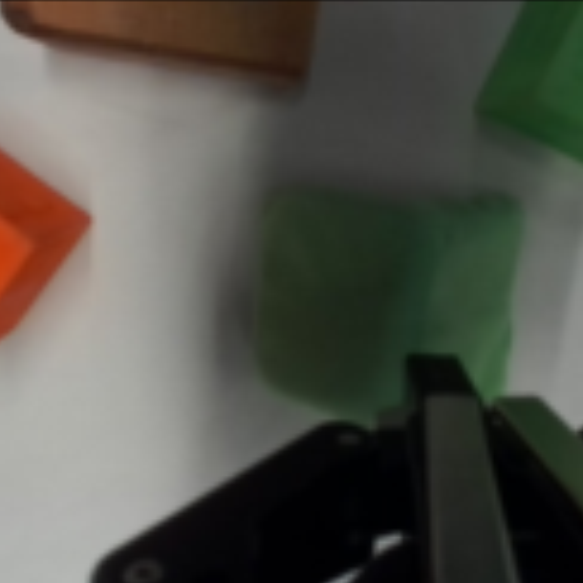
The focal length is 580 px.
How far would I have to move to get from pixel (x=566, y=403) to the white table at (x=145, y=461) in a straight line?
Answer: approximately 177 mm
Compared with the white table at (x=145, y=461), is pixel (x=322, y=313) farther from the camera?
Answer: no
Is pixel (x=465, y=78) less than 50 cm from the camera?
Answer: yes
